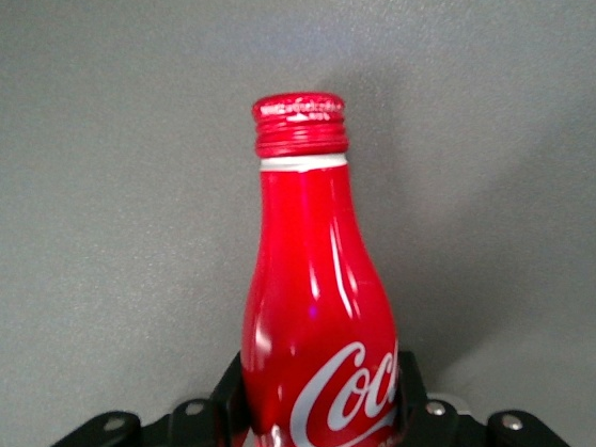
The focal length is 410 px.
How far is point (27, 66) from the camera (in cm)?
15.1
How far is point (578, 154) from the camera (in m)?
0.15
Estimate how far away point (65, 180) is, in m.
0.16
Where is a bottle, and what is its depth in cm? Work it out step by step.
Pixel: (318, 333)
Opposite edges: (250, 290), (383, 288)
Apparent span = √((383 - 250)² + (290 - 288)²) = 133 px
Real span ≈ 4.0 cm
Depth = focal length × real span / apparent span = 410 × 4.0 / 133 = 12.3 cm
